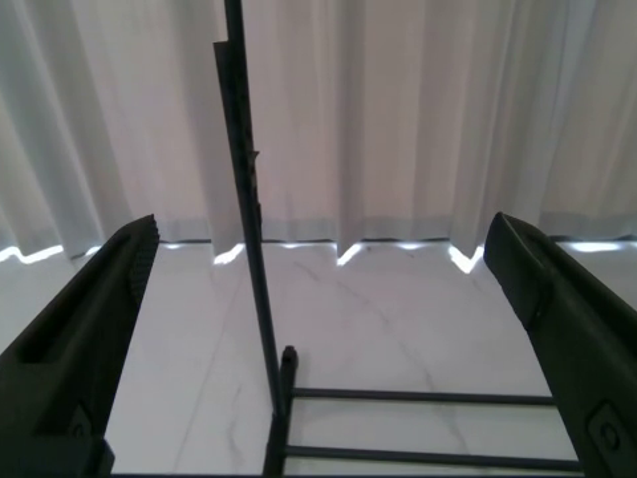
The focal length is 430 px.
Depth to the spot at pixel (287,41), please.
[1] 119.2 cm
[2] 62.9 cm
1
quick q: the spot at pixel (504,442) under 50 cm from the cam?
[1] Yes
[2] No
2
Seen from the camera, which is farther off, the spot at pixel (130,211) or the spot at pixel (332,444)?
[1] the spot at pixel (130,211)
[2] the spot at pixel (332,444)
1
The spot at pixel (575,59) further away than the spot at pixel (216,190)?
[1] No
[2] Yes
1
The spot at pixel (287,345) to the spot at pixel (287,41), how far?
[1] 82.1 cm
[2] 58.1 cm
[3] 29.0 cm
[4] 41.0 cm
1
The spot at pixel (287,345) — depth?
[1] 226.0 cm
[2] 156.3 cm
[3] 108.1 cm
3
